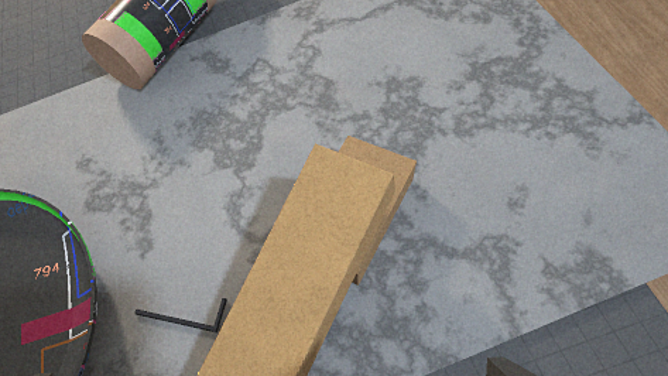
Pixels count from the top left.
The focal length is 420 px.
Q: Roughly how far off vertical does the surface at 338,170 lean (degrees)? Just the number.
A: 77
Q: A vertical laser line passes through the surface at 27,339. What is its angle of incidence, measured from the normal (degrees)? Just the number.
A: 0
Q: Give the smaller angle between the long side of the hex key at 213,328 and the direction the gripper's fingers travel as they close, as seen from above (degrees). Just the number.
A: 15
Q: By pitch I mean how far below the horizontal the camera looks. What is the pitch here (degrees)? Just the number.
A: 61
